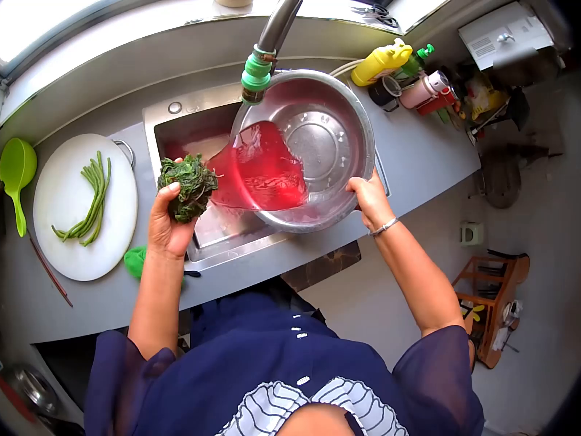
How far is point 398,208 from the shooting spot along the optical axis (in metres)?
0.706

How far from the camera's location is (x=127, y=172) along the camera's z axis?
0.416m

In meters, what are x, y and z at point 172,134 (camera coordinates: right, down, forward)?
(-0.337, -0.239, 0.546)

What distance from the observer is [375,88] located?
2.100 feet

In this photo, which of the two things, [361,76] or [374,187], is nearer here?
[374,187]

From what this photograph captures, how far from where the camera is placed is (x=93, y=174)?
1.221 ft

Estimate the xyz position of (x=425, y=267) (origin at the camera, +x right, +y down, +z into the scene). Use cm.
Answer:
(21.0, 7.6, 29.5)

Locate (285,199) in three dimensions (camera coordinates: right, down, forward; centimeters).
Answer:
(-1.3, -4.4, 54.4)

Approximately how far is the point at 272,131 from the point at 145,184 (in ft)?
1.138

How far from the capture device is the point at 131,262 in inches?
16.19

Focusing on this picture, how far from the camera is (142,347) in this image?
244 millimetres

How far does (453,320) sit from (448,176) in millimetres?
796

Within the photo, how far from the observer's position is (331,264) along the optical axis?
1512mm

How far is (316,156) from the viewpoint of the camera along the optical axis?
1.705 ft

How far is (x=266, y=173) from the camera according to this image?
0.540 meters

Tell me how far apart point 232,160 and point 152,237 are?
0.312 metres

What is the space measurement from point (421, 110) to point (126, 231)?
3.675 ft

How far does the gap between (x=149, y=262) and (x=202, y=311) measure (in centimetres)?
22.8

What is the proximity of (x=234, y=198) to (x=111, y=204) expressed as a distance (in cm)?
31.7
